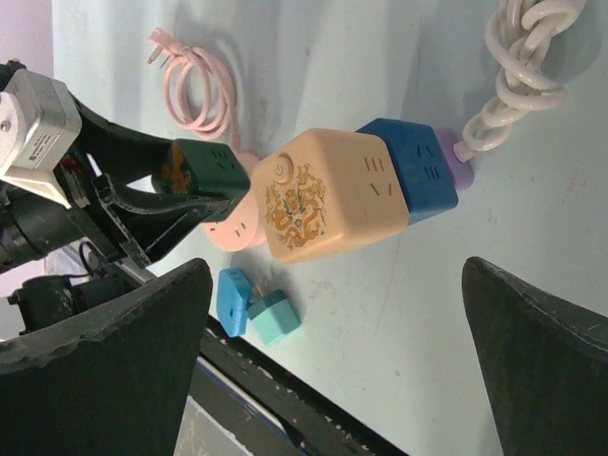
<question>Suppose a hand presses on the camera-view right side of the pink round socket seen at (x=235, y=233) and shoves it sideways; will the pink round socket seen at (x=235, y=233) go toward the gripper or away from the gripper?
1) away from the gripper
2) toward the gripper</question>
<answer>1</answer>
<question>First claim: the small round button seen at (x=283, y=166) is closer to the camera than the pink round socket seen at (x=235, y=233). Second claim: the pink round socket seen at (x=235, y=233) is closer to the camera than the small round button seen at (x=283, y=166). Which should be accepted, the first claim or the second claim?
1) the first claim
2) the second claim</question>
<answer>1</answer>
